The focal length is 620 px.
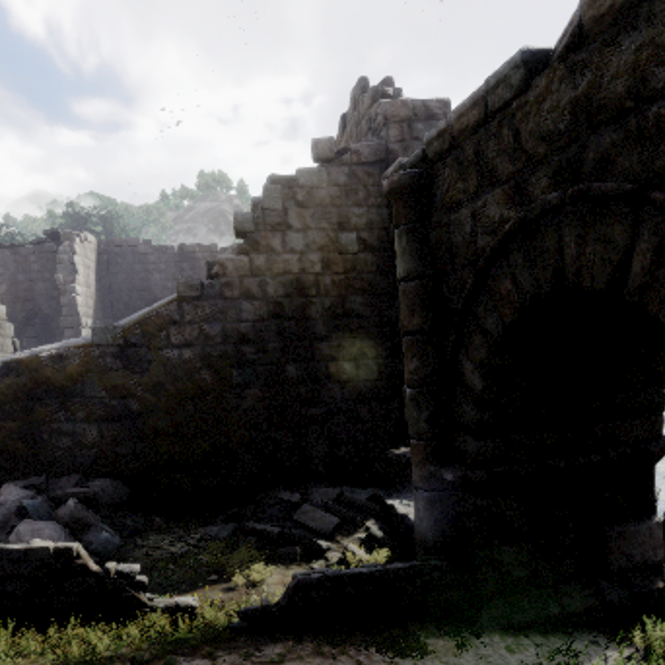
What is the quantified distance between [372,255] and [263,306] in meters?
2.33

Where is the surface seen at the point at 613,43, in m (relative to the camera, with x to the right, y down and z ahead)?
(1.92, -1.92, 4.35)

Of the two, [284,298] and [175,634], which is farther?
[284,298]

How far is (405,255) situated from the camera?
7472mm

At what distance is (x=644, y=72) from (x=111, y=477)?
10.4 metres

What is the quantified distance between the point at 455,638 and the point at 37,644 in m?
4.03

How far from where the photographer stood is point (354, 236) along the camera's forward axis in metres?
12.3

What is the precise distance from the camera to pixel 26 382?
11.4 meters

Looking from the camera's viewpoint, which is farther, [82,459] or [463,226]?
[82,459]

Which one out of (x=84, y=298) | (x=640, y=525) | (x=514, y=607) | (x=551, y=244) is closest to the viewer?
(x=551, y=244)

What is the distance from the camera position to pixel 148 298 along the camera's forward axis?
3096cm

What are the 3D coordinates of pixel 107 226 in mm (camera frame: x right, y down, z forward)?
(-18580, -8535, 56473)

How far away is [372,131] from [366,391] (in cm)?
532

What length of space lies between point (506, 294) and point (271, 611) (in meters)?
3.95

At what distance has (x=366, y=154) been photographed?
12420 millimetres

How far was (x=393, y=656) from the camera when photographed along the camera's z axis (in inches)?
222

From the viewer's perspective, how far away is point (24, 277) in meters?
30.3

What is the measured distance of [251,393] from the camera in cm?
1203

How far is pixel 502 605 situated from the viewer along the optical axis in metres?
6.60

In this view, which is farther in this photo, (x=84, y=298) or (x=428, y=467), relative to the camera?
(x=84, y=298)

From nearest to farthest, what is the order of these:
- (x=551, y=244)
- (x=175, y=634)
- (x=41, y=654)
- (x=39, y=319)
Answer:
(x=551, y=244) → (x=41, y=654) → (x=175, y=634) → (x=39, y=319)

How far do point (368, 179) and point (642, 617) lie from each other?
8.99 metres

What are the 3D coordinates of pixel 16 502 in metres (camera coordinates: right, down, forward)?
(-4.87, 2.69, 9.90)
